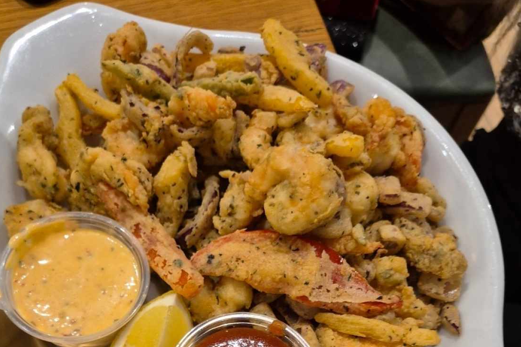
<question>Which is further into the scene, the surface at (511,315) or the fried seafood pile?</question>
<answer>The surface at (511,315).</answer>
<question>What is the distance between the camera and the small plastic sauce cup at (80,224)?</question>
<answer>377 mm.</answer>
<question>Say the depth of the surface at (205,147).</question>
<answer>382 mm.</answer>
<question>The surface at (326,274) — depth?</question>
<answer>346 mm.</answer>
<question>What's the distance to the surface at (266,116) from the camera position?</question>
<answer>372 mm.</answer>
<question>what's the real distance the small plastic sauce cup at (80,224) to the fried seafood pile at (260,198)</question>
<answer>87 mm.</answer>
<question>Using depth, how far is the surface at (266,116) from the surface at (511,315)?</question>
<answer>186 mm.</answer>
